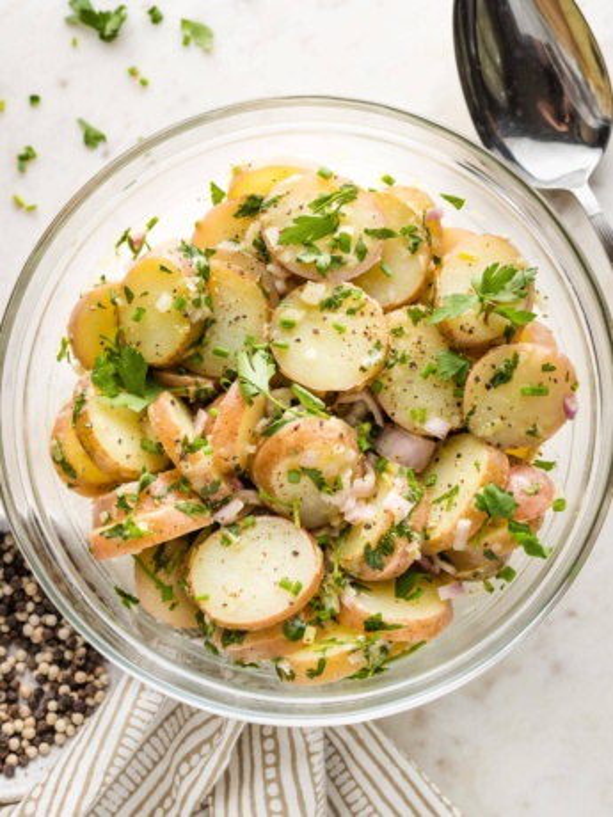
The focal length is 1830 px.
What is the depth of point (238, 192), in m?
0.680
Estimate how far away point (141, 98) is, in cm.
79.3
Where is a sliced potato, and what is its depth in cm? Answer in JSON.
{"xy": [254, 572], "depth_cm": 65.4}
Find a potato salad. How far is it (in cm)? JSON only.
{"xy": [313, 420], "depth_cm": 64.0}
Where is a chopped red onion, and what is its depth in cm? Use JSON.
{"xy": [404, 448], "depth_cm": 66.3}
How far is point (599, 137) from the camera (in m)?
0.771
